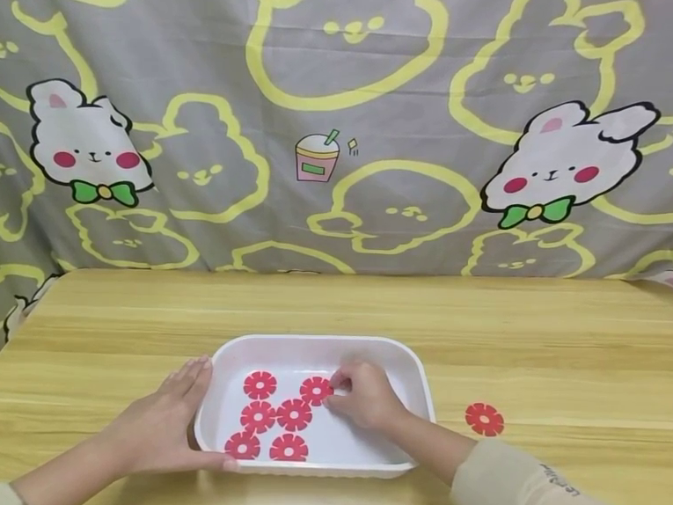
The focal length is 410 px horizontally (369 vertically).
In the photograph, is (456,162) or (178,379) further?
(456,162)

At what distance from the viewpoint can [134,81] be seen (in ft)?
1.40

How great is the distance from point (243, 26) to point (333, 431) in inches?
19.46

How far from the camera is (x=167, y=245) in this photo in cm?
63.0

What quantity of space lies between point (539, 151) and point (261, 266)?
43.4 cm

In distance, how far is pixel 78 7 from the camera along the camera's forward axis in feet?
1.25

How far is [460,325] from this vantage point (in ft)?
1.98

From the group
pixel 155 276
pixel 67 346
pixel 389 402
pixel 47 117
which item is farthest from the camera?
pixel 155 276

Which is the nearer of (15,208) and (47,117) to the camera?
(47,117)

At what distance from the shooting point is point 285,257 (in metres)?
0.65

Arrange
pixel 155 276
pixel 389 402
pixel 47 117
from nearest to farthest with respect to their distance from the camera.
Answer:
pixel 389 402 → pixel 47 117 → pixel 155 276

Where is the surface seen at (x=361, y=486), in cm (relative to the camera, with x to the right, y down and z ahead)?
(2.5, 26.6, 42.7)

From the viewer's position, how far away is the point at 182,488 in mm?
416

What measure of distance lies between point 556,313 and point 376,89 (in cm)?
43.9

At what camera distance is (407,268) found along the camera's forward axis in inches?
26.19

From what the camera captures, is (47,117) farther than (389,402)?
Yes

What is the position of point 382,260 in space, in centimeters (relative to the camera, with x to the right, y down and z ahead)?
(7.0, 1.5, 65.0)

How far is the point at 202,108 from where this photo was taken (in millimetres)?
466

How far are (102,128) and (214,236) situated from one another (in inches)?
8.59

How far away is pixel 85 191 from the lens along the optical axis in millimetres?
551

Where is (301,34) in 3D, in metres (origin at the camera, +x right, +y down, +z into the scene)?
(-0.037, -0.249, 0.419)

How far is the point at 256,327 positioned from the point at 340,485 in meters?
0.25

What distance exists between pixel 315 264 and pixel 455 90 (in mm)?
341
